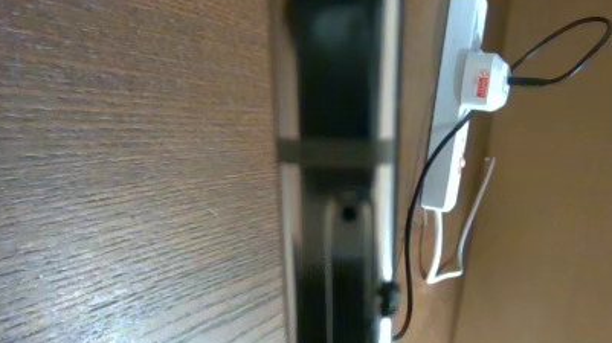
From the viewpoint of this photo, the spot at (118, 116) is 6 in away.
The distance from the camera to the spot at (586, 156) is 29 in.
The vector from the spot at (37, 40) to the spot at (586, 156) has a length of 31 in.
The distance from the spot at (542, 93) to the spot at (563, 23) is 4 in.
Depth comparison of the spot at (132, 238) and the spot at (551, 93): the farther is the spot at (551, 93).
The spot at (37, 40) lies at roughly 5 in from the camera.
